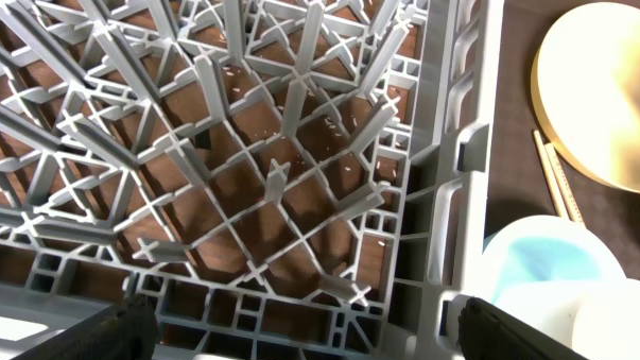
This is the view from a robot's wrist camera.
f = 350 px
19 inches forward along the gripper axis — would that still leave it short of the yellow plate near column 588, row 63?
No
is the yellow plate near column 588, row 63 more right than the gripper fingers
Yes
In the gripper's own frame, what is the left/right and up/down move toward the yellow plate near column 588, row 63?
Right 10.3 inches, up 1.6 inches
